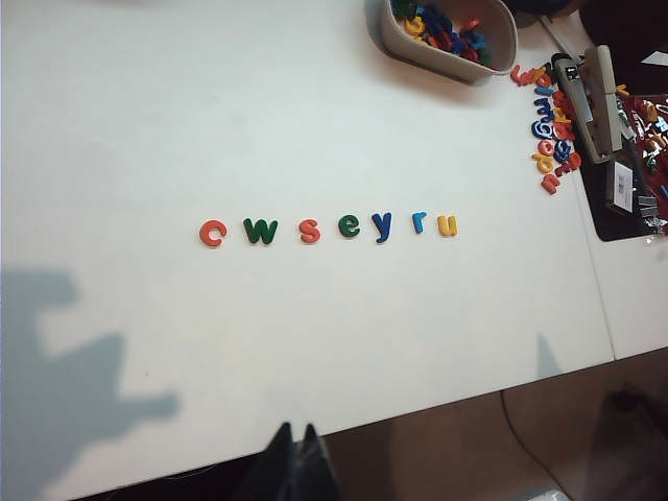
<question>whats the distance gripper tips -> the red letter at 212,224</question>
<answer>approx. 14.6 inches</answer>
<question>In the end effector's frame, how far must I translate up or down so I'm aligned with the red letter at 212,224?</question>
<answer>down 4.4 inches</answer>
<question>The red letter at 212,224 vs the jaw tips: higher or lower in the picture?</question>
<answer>higher</answer>
